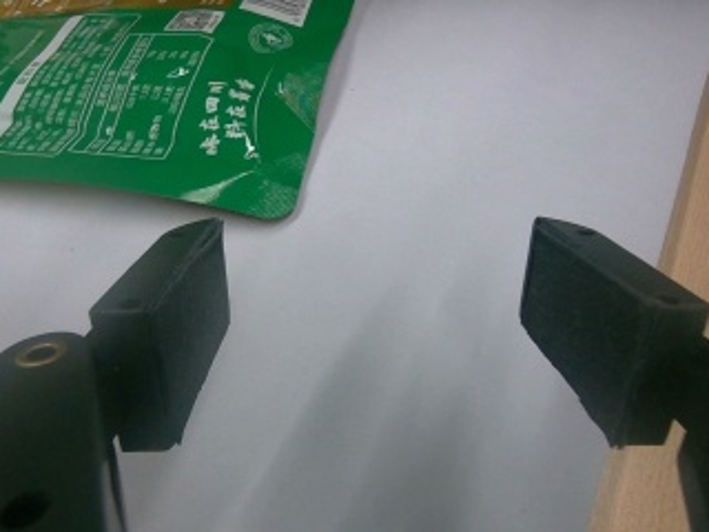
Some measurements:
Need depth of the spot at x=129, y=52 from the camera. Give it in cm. 19.5 cm.
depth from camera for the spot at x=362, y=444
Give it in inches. 4.8 in.
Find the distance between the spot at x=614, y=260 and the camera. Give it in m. 0.084 m.
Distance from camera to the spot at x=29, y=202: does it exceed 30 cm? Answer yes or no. No.
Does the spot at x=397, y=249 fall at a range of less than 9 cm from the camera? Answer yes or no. No.
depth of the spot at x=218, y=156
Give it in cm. 16.8 cm.
